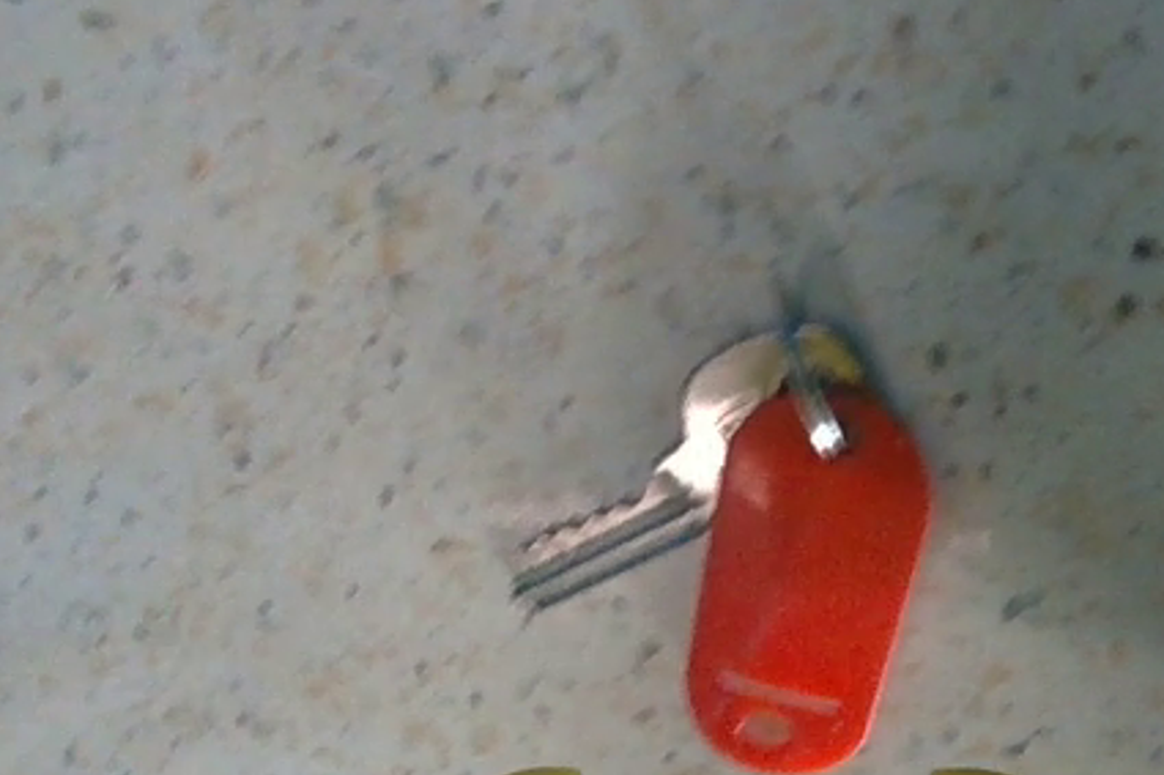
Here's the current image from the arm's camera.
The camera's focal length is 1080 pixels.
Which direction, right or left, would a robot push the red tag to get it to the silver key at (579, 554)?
left
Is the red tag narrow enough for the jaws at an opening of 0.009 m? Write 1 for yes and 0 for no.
0
